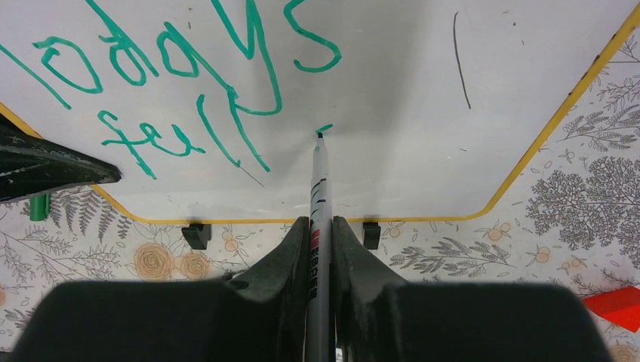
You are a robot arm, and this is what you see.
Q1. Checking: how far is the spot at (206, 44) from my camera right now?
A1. I'd say 0.14m.

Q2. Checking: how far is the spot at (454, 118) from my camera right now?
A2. I'd say 0.17m.

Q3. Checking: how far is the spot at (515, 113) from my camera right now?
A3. I'd say 0.17m.

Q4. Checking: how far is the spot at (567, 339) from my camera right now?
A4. I'd say 0.03m.

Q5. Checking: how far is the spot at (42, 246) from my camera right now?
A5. I'd say 0.32m.

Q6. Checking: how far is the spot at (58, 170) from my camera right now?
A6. I'd say 0.20m.

